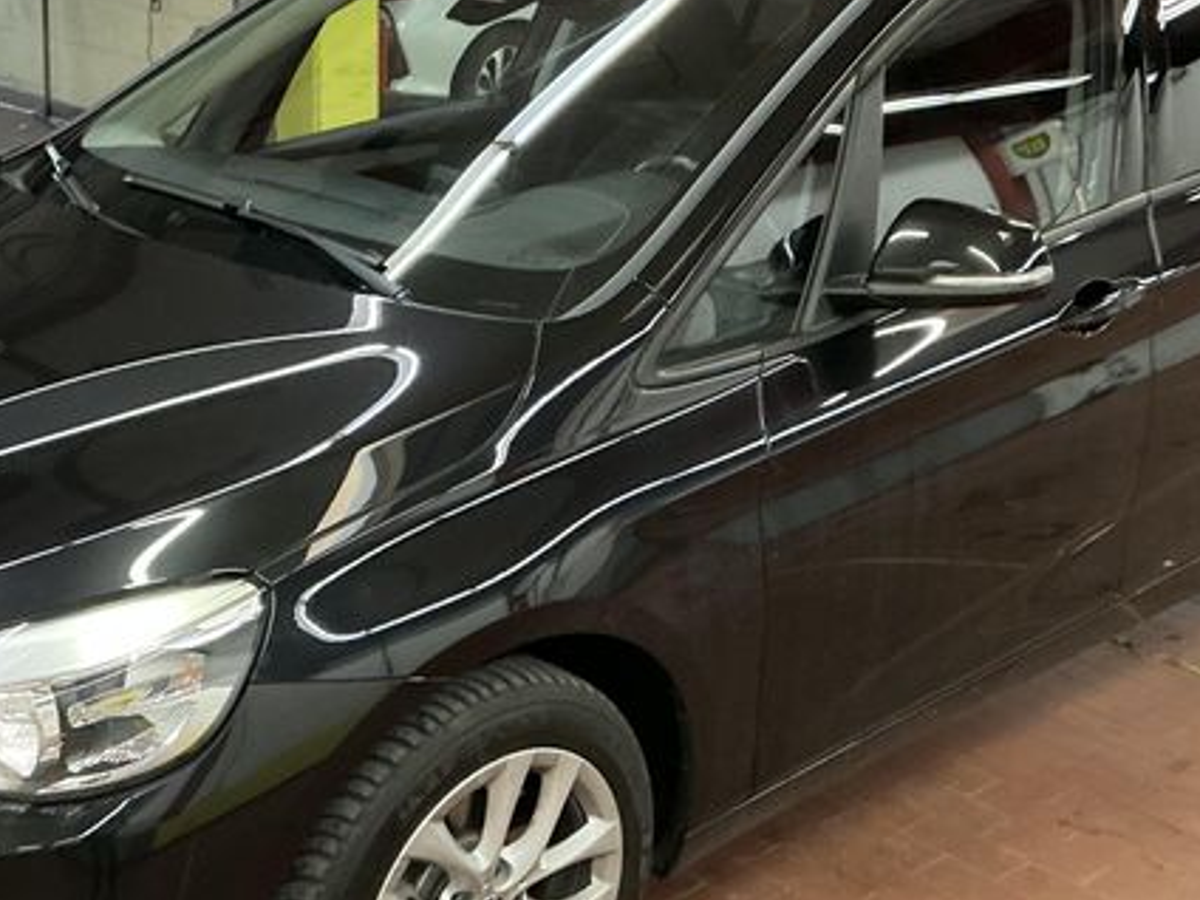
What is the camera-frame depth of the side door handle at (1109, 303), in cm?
300.0
